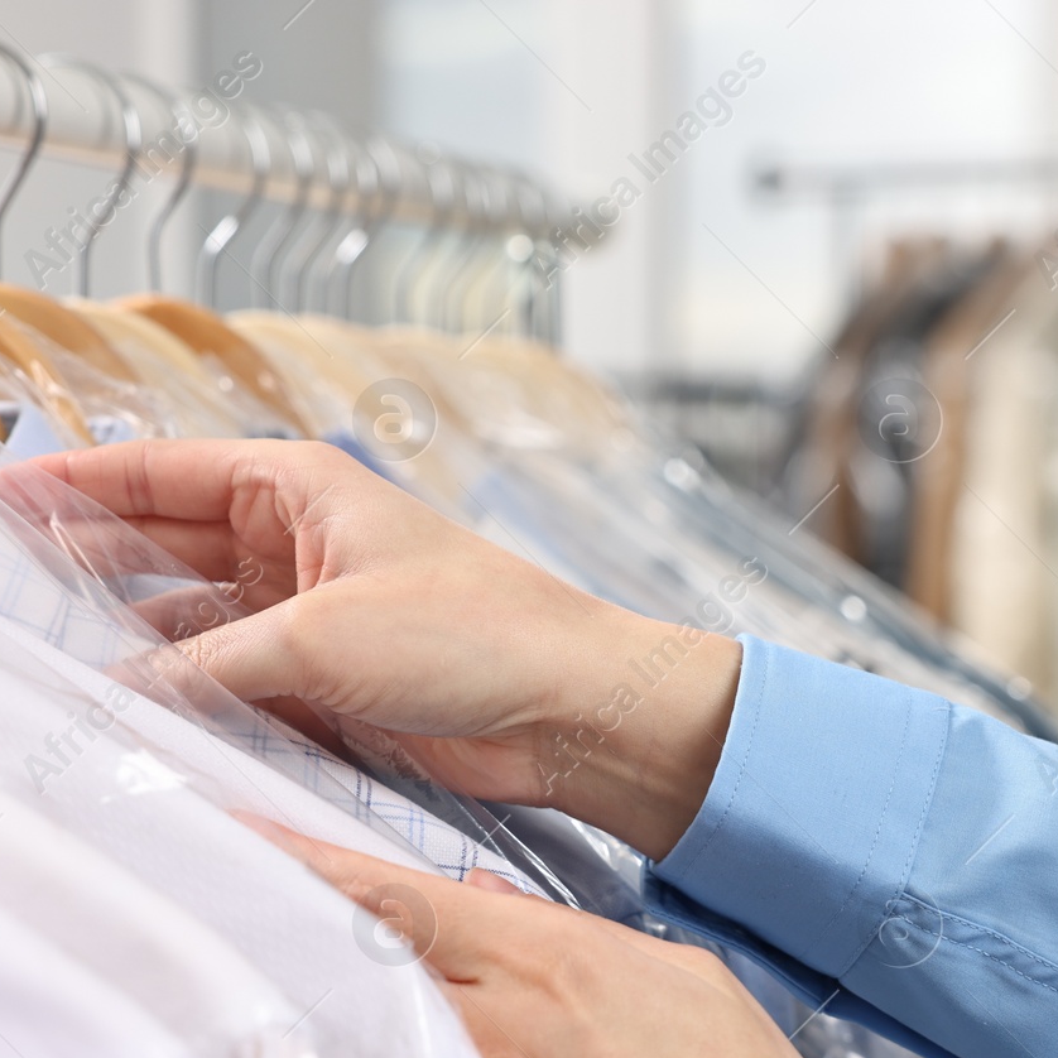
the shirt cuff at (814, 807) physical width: 97 mm
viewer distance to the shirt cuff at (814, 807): 774 mm
